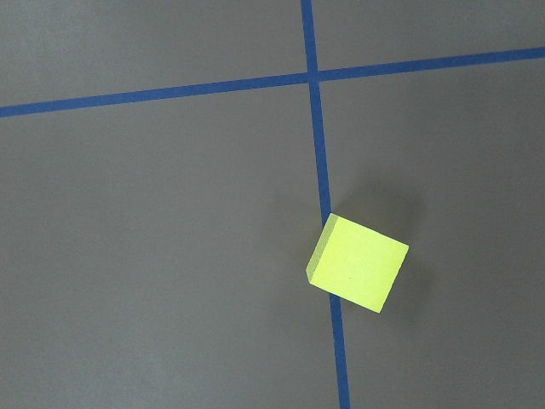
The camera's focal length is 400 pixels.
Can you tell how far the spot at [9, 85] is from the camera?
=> about 15.5 in
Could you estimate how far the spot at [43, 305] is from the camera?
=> about 15.8 in
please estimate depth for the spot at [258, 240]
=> about 15.3 in
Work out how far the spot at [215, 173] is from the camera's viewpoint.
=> about 15.3 in
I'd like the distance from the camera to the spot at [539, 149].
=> about 14.7 in
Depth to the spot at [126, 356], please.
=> about 15.7 in
